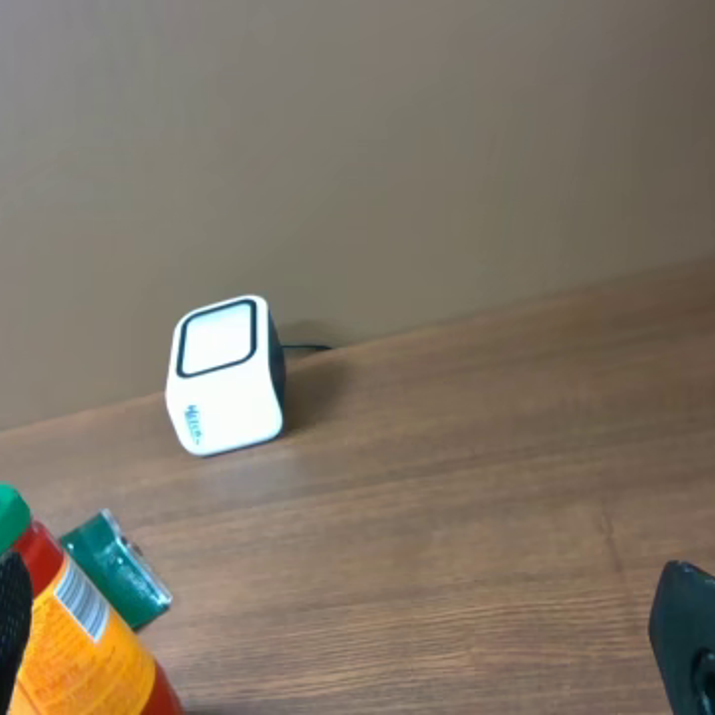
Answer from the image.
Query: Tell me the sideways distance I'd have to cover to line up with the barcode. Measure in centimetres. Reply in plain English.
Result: That's 10.3 centimeters to the left.
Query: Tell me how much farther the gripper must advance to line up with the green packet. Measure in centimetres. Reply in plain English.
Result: 26.7 centimeters along the approach axis.
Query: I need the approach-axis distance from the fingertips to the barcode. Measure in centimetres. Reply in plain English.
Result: About 11.6 centimeters, forward only.
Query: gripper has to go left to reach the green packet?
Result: Yes
